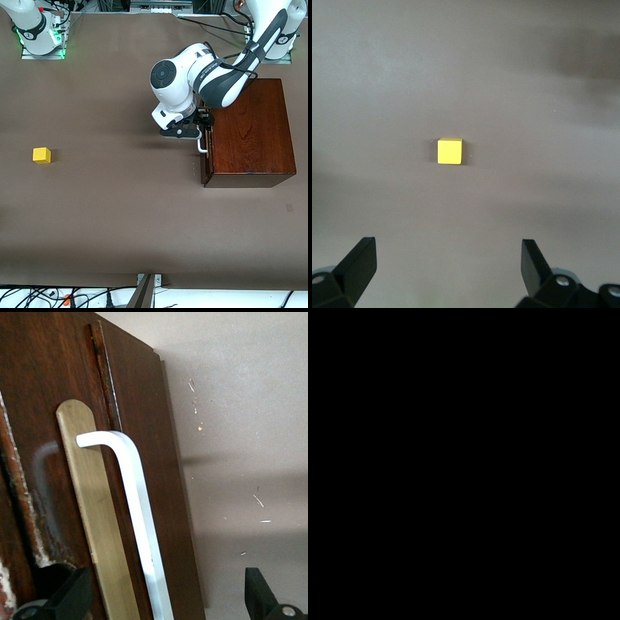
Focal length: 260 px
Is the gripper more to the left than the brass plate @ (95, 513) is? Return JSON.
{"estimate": false}
